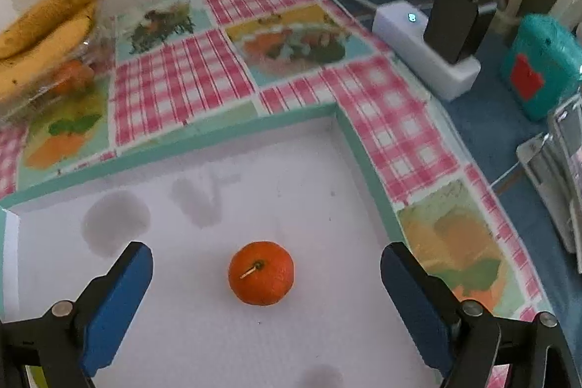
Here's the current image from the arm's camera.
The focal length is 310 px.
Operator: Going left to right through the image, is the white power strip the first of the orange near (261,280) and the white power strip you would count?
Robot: no
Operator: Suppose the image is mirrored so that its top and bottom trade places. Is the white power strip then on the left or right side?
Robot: right
